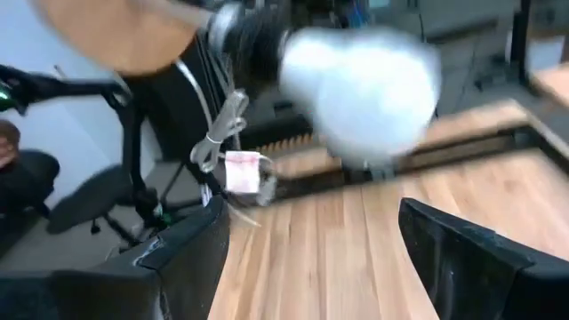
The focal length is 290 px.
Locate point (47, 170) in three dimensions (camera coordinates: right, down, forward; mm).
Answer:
(-1329, 48, 1560)

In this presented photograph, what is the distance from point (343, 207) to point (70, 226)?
139.0 cm

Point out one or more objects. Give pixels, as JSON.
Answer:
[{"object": "bulb", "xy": [360, 92]}]

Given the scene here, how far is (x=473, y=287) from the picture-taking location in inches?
2.70

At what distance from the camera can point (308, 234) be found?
62.7cm

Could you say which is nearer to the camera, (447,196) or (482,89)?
(447,196)

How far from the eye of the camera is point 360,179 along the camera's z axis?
691 mm

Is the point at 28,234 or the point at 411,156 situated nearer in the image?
the point at 411,156

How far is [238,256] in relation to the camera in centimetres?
65.0

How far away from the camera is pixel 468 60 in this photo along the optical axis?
2.471 metres

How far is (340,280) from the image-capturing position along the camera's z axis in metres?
0.517

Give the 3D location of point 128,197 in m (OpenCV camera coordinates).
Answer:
(-0.418, 0.094, 0.740)

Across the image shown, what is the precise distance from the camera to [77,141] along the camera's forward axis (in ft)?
7.633

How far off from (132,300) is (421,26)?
0.941m

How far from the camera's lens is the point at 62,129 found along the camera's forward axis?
2.233 m

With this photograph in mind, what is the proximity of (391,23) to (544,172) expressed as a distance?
58.2 cm

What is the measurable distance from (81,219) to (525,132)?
1.727 m

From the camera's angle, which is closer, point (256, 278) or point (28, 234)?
point (256, 278)
